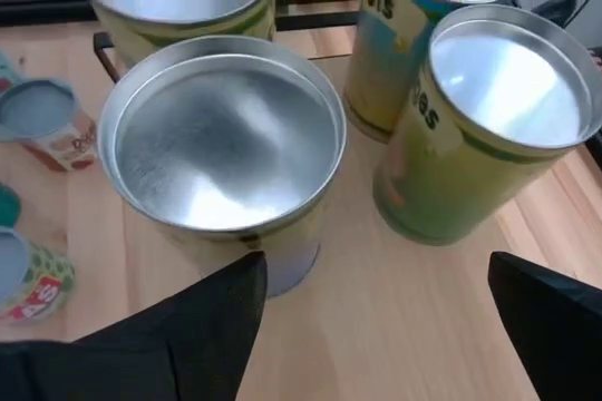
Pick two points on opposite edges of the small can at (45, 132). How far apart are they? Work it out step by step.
Real size ≈ 7.5 cm
Edge pixels: (45, 79), (45, 164)
Apparent size = 164 − 79 = 85 px
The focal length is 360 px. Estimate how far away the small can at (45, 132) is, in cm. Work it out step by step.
Distance from the camera = focal length × real size / apparent size = 360 × 7.5 / 85 = 31.8 cm
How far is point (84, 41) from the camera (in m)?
0.410
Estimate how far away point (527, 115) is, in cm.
12.6
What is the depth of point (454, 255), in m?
0.200
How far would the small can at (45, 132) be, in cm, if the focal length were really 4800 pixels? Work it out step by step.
Distance from the camera = focal length × real size / apparent size = 4800 × 7.5 / 85 = 423.5 cm
